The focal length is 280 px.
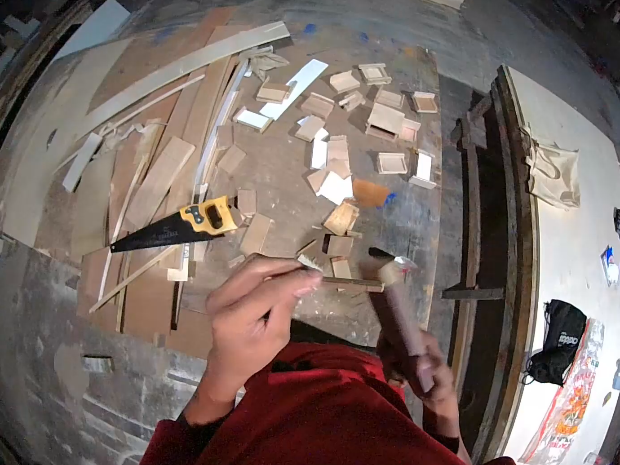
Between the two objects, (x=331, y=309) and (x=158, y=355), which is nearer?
(x=331, y=309)

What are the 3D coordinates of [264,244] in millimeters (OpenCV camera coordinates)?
(-121, 31, 728)

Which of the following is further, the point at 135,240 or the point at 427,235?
the point at 427,235

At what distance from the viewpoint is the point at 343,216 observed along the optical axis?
2.457ft

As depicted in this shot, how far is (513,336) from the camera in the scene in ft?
2.664

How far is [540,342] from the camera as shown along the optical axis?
68.9cm

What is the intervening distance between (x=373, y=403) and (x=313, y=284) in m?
0.233

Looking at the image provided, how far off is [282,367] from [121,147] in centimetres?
82.3

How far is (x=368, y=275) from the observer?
73.9cm

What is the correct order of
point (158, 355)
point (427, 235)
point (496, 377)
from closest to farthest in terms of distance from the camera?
point (427, 235) → point (496, 377) → point (158, 355)

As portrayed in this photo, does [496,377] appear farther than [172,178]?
Yes

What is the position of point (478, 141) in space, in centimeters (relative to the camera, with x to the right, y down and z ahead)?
(99.0, -55.5, 136.6)

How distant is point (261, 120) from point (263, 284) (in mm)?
706

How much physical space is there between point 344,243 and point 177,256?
43.4 centimetres

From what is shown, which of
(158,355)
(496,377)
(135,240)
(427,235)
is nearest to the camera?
(135,240)

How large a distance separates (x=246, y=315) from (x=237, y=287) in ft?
0.077

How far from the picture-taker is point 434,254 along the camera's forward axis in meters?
0.735

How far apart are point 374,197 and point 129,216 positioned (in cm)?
70.8

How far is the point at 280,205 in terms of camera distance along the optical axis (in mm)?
759

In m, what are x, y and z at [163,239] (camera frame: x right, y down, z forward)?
(-0.382, 0.015, 0.650)

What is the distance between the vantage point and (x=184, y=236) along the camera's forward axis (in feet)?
2.122

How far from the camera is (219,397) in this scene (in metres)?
0.261

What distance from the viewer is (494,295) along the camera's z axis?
1012 millimetres
